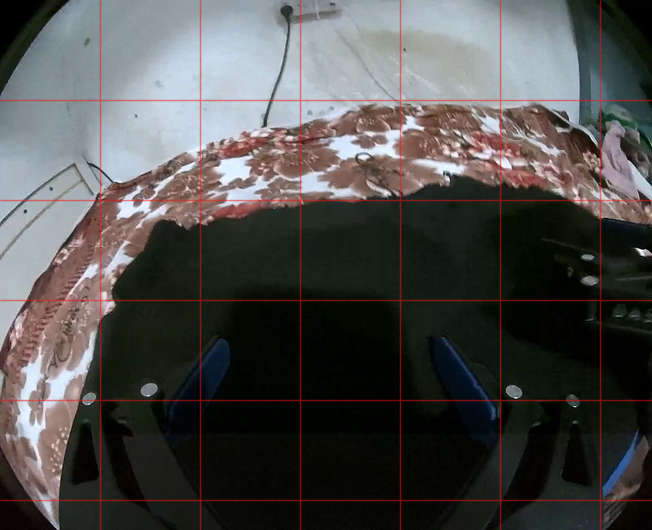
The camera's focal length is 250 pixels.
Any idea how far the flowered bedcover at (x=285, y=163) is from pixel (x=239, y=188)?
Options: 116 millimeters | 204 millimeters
116 millimeters
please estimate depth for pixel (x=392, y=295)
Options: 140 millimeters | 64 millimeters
140 millimeters
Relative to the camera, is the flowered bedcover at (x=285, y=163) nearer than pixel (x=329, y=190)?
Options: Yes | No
No
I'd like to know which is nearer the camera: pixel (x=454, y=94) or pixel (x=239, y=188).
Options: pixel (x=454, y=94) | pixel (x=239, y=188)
pixel (x=239, y=188)
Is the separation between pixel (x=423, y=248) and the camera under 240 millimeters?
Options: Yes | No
Yes
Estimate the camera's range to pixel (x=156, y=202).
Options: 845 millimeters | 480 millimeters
480 millimeters
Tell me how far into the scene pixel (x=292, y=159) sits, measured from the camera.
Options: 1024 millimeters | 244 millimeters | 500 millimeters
500 millimeters
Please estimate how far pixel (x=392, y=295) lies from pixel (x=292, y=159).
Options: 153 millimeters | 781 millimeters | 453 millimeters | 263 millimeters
453 millimeters
